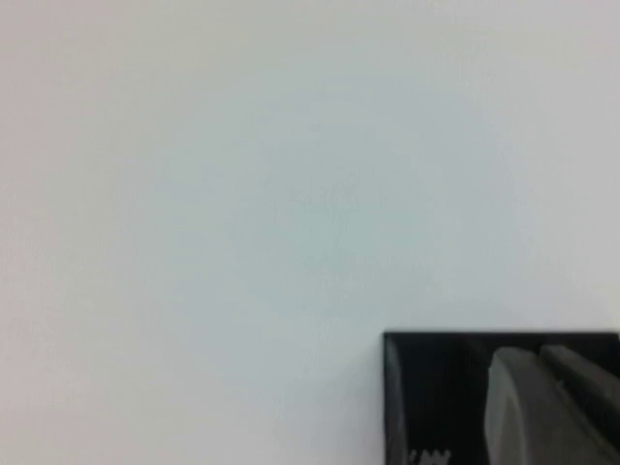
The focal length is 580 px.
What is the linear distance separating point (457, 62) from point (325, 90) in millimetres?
141

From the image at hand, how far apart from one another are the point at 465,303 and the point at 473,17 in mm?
300

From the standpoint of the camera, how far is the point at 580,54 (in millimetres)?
616

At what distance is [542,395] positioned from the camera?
0.295 ft

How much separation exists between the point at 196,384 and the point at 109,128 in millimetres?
286

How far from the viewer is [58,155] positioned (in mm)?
610

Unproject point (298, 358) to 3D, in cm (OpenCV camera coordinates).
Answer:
(-0.8, 12.9, 63.6)

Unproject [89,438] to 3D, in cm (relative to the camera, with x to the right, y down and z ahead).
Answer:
(-23.4, 21.4, 63.6)

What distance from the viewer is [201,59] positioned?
0.606m

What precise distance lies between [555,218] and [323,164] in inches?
10.03

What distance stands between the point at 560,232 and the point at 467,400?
8.11 inches

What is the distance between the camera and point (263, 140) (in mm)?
615

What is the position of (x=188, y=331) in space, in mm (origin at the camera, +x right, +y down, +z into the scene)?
(-127, 98, 630)

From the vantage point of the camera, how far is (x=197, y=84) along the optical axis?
1.994 feet

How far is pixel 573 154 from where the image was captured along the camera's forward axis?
0.624m

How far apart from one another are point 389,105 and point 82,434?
0.481 meters

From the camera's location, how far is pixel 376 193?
2.040 ft

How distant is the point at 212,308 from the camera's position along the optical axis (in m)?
0.629
